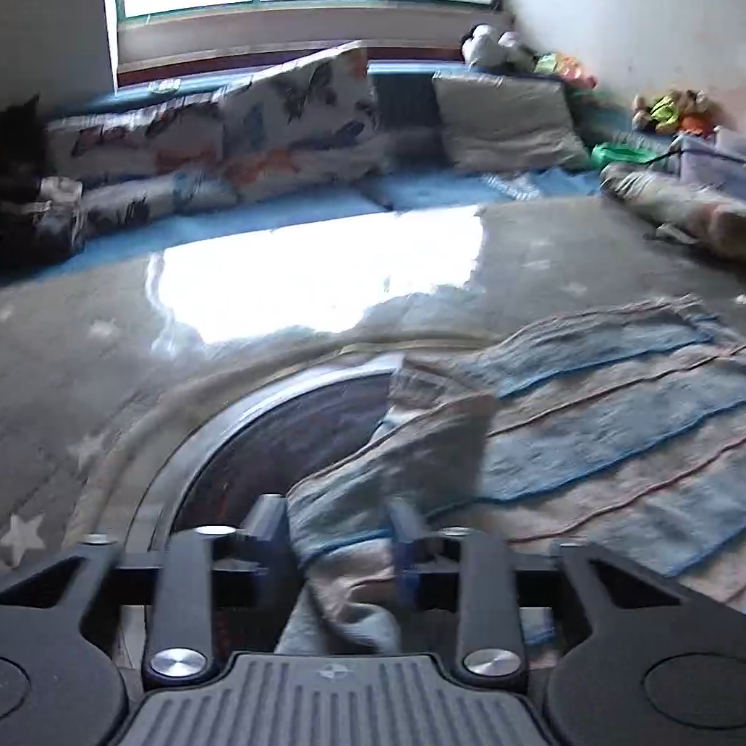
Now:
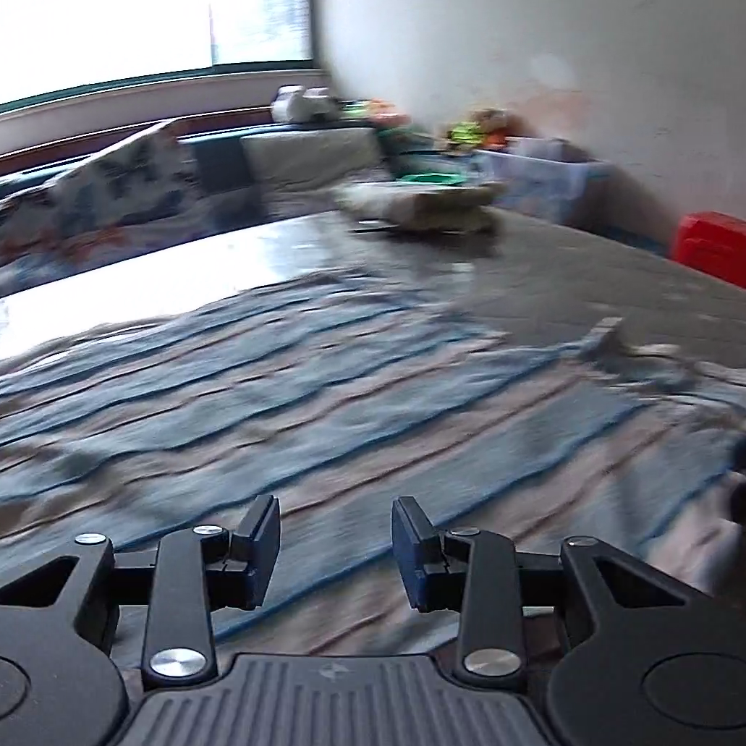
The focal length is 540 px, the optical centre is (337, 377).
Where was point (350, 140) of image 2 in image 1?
[539, 95]
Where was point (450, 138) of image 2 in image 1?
[648, 113]
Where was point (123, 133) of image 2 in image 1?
[293, 53]
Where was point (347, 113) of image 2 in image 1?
[538, 66]
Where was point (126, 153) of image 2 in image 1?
[303, 74]
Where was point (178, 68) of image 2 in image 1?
out of view
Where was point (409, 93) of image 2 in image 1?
[601, 56]
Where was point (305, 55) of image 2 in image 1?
out of view
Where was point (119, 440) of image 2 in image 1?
hidden
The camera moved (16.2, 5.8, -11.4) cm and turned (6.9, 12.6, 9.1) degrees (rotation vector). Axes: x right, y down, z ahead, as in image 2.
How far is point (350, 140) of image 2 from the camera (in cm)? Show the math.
In image 1: (539, 95)
Lens distortion: too large to triangulate
Depth ≈ 221.2 cm
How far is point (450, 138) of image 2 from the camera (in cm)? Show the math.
In image 1: (648, 113)
Lens distortion: too large to triangulate
Depth ≈ 219.0 cm
